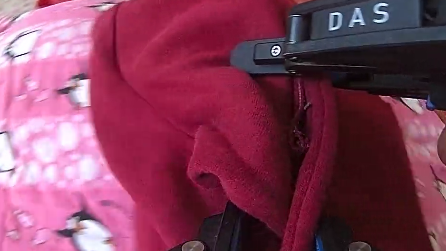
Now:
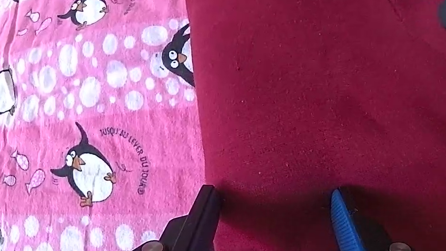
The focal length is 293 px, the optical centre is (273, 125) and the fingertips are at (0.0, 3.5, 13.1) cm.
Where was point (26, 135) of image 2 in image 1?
[29, 196]
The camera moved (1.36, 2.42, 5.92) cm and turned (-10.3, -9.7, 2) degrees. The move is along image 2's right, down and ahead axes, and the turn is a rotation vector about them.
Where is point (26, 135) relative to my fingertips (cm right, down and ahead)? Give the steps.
Same point in image 1: (29, 196)
Lens distortion: large, but it mostly cancels out here
With the camera's turn undone = (29, 196) rotated by (10.3, 9.7, -2) degrees = (110, 144)
Shift in x = 110 − 26 = 84 px
Pixels from centre = 110 − 273 = -163 px
Depth = (focal length × move right − pixels from centre × move ahead) / shift = (293 × 1.36 − (-163) × 5.92) / 84 = (398.48 − (-964.96)) / 84 = 1363.44 / 84 = 16.2 cm
Right of the camera ≈ -18.6 cm
Down from the camera ≈ 0.8 cm
From the fingertips = (right, down, depth) − fingertips = (-18.6, 0.8, 16.2) − (0.0, 3.5, 13.1) = (-18.6, -2.7, 3.1) cm
Would the fingertips close on that exact spot? no
